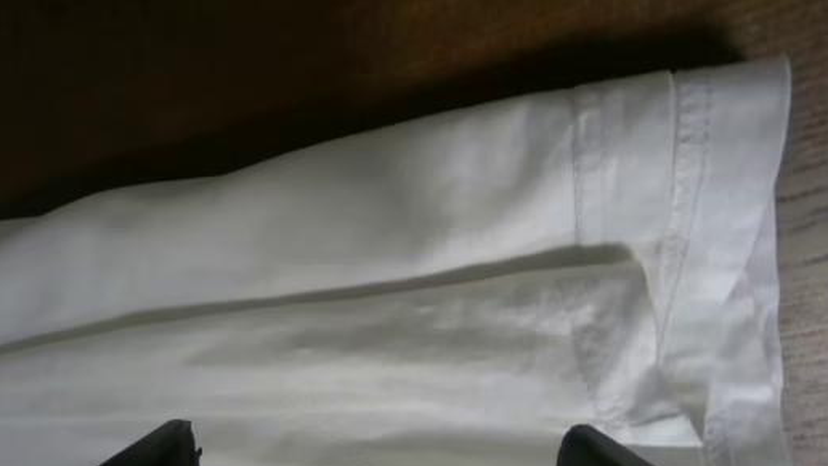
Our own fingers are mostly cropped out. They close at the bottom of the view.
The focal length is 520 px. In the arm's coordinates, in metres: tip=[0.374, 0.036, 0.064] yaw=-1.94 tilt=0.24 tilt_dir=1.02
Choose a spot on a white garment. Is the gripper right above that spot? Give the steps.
White garment: at (475, 278)
Spot straight below the gripper: (427, 306)
Gap right in the picture ≈ 0.013 m
Gap up in the picture ≈ 0.009 m
Picture right, in the arm's axes = (cos(yaw), sin(yaw)) = (cos(-1.94), sin(-1.94)) = (-0.361, -0.933)
Picture up, in the arm's axes = (-sin(yaw), cos(yaw)) = (0.933, -0.361)
Move = gap right * picture right + gap up * picture up = 0.013 * (-0.361, -0.933) + 0.009 * (0.933, -0.361) = (0.004, -0.015) m
Target = tip + move = (0.374, 0.036) + (0.004, -0.015) = (0.378, 0.021) m
Distance to move = sqrt(0.004^2 + (-0.015)^2) = 0.016 m
Lined up (within 0.02 m)? 0.016 < 0.02, so yes
